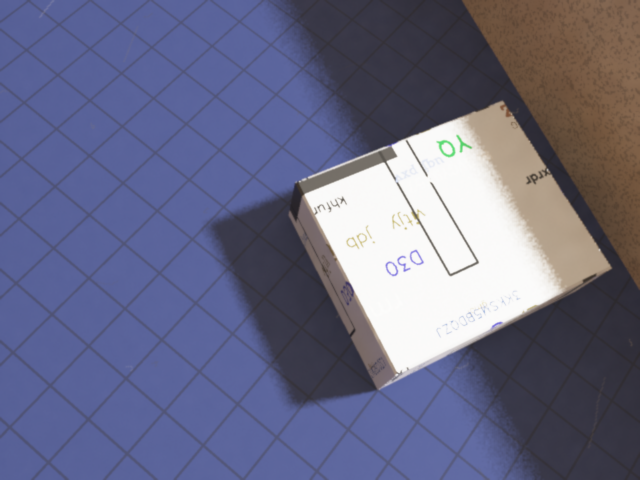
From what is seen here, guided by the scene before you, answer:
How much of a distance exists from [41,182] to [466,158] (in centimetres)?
14.4

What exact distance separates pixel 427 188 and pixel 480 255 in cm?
2.7

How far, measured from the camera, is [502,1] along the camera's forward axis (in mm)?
259

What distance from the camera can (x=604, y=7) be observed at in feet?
0.70

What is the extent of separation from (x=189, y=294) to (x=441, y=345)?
8.4 cm

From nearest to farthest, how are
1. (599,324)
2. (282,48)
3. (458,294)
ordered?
1. (458,294)
2. (599,324)
3. (282,48)

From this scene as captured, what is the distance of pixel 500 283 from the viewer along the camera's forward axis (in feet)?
0.69

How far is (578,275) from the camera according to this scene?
0.699 feet

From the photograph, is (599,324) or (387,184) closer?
(387,184)

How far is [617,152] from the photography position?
23.1 cm

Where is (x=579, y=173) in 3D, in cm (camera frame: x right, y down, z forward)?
(9.7, -2.5, 25.3)

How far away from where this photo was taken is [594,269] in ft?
0.70

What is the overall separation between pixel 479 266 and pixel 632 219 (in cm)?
6.6

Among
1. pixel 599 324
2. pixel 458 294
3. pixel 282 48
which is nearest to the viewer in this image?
pixel 458 294

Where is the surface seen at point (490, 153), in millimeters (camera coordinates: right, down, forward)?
(57, -29, 226)

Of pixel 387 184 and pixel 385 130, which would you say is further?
pixel 385 130

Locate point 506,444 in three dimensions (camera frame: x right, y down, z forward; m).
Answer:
(0.060, 0.066, 0.219)

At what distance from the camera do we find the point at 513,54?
0.27 metres

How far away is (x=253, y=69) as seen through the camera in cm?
25.9

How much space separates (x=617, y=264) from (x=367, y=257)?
0.336 ft

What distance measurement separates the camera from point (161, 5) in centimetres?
26.5

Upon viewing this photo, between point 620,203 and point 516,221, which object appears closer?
point 516,221

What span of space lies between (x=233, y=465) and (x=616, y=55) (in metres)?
0.18
